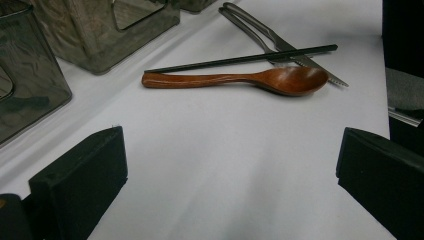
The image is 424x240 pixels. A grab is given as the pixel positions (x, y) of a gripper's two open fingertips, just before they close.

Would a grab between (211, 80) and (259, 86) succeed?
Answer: No

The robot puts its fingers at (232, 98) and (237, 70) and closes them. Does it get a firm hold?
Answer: Yes

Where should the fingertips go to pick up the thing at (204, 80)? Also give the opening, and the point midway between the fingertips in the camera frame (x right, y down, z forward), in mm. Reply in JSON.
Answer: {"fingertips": [[255, 69], [267, 103]], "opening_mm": 53, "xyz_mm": [50, -36, 221]}

